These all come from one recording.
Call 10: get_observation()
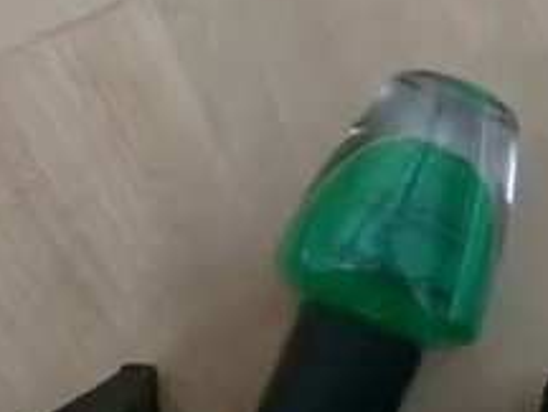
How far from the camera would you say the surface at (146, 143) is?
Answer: 111 mm.
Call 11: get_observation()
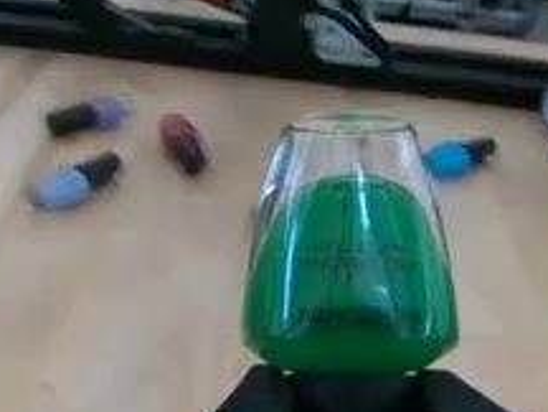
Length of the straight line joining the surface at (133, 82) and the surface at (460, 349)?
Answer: 360 mm.
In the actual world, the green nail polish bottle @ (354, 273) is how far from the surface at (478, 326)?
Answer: 330 mm.
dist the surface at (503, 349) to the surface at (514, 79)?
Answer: 347 mm.
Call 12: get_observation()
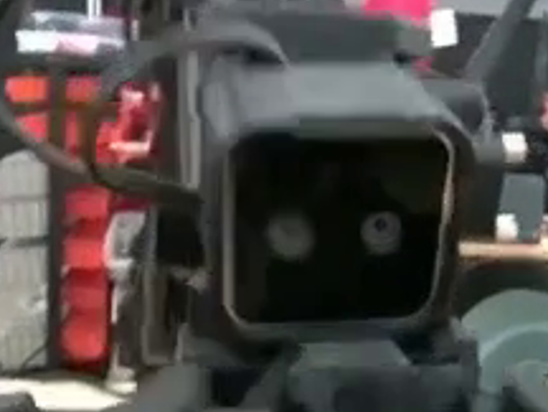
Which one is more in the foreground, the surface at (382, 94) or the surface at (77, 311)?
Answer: The surface at (382, 94).
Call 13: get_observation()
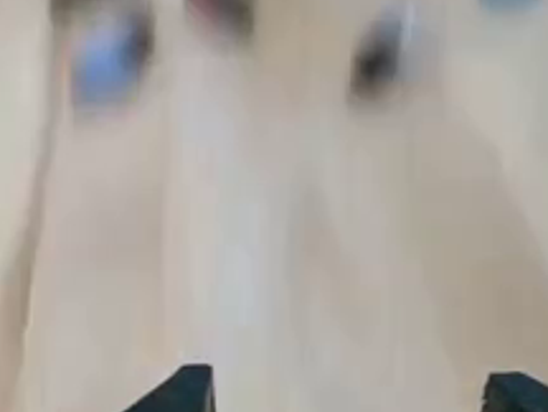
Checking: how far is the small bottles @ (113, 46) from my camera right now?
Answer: 394 mm.
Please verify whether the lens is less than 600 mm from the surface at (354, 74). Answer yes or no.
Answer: Yes.
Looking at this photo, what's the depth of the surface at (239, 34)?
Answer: 439 mm.
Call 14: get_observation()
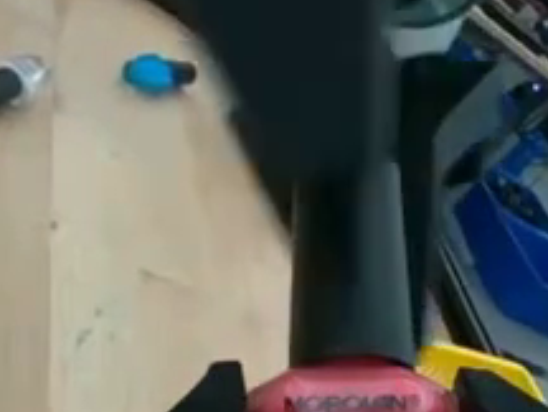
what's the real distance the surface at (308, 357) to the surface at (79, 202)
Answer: 316 mm.
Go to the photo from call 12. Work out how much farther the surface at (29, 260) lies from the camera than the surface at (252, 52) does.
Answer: 2628 mm.
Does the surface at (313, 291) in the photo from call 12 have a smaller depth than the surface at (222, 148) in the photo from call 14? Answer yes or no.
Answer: Yes.
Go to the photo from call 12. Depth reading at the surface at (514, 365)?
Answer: 601 mm.
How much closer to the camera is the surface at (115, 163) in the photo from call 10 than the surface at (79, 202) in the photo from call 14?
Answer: 287 mm.
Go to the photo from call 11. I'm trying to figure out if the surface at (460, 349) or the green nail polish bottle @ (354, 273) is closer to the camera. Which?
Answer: The green nail polish bottle @ (354, 273).
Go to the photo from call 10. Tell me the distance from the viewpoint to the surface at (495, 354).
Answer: 105 mm.
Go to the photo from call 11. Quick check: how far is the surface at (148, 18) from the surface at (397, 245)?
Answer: 660 mm.
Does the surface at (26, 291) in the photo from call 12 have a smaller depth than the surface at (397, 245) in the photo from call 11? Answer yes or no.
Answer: No.
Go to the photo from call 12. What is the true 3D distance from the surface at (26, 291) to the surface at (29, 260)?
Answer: 108 mm.
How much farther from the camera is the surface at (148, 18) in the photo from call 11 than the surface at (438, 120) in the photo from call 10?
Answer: 621 mm.
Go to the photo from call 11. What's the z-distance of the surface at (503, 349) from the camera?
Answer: 391 mm.
